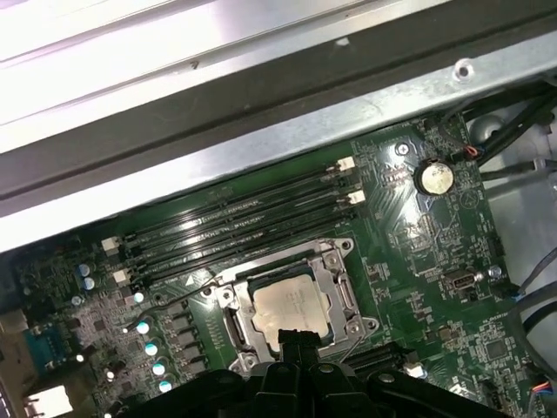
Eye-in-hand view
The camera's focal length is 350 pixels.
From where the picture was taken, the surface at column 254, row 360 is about 22.3 centimeters away.
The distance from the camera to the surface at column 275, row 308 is 21.9 centimeters.
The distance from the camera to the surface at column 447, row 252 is 22.6 centimeters.
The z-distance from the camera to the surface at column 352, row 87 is 7.0 centimeters.
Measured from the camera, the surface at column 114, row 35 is 23.7 centimeters away.
